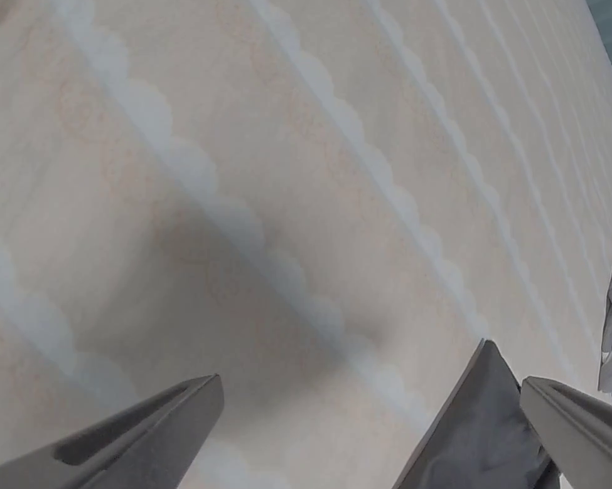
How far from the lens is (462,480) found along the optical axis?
0.18 meters

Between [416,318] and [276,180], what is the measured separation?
111mm

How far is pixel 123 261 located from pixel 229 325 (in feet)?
0.15

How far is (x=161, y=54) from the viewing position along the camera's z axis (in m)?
0.12

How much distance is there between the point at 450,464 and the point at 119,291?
20.9cm

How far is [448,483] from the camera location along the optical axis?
0.17 metres

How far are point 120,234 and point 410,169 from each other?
149mm

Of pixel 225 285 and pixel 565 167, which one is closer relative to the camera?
pixel 225 285

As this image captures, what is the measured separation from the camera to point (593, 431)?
0.05m

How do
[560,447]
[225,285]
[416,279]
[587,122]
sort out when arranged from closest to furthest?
[560,447] < [225,285] < [416,279] < [587,122]

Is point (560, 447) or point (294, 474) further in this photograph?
point (294, 474)

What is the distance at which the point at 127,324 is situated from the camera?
0.363ft

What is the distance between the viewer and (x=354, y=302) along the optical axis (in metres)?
0.16

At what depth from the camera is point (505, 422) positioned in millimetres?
204

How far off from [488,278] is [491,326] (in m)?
0.04

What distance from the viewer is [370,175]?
0.17 metres

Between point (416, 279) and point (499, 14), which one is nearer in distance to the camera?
point (416, 279)

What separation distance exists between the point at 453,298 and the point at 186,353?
160mm

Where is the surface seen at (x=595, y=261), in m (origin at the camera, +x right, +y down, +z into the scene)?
(0.426, 0.031, 0.366)

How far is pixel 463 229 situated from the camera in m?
0.20

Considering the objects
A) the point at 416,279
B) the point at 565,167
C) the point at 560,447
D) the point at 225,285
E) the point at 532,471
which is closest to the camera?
the point at 560,447

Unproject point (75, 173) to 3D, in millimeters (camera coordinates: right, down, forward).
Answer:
(-81, -23, 103)

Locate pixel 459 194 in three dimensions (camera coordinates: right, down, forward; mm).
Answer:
(102, -34, 201)
